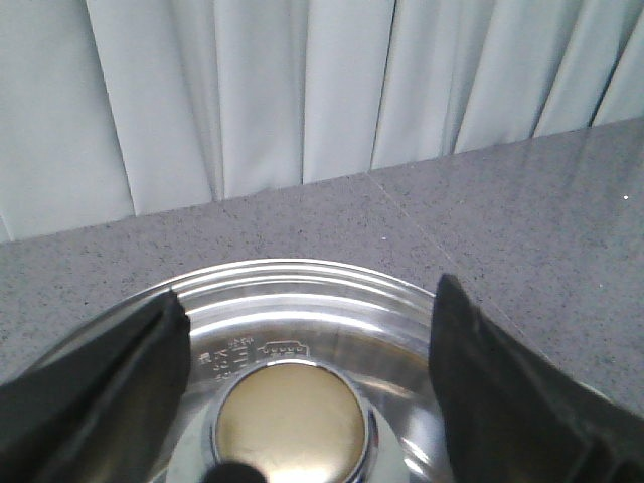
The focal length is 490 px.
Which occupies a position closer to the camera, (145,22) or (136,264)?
(145,22)

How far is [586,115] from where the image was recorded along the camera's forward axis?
2.393 ft

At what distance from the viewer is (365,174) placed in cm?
60.9

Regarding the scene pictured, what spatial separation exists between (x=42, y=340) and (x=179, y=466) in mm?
310

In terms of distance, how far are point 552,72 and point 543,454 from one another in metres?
0.675

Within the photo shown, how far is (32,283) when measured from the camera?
432mm

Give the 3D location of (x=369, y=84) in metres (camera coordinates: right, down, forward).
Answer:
(0.051, -0.147, 0.539)

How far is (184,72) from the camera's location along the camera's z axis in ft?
1.478

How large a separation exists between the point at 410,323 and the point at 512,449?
0.163 meters

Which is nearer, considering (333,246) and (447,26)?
(333,246)

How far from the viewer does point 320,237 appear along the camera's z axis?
0.502 metres

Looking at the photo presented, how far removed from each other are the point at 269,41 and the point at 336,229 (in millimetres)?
196

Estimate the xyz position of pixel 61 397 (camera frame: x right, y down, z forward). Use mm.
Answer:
(-36, 25, 69)

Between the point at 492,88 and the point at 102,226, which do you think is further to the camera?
the point at 492,88

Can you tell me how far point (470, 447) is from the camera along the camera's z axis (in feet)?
0.289

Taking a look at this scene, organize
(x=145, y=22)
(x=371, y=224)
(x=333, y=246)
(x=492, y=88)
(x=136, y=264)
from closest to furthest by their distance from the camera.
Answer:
(x=145, y=22)
(x=136, y=264)
(x=333, y=246)
(x=371, y=224)
(x=492, y=88)

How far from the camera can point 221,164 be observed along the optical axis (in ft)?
1.732

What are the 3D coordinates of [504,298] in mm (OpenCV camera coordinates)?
(163, 71, 445)

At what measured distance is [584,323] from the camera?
424 millimetres

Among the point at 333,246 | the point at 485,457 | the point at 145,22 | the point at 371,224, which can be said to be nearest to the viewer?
the point at 485,457

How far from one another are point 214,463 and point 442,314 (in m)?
0.068

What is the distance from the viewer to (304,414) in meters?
0.134

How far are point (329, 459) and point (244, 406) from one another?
27 millimetres
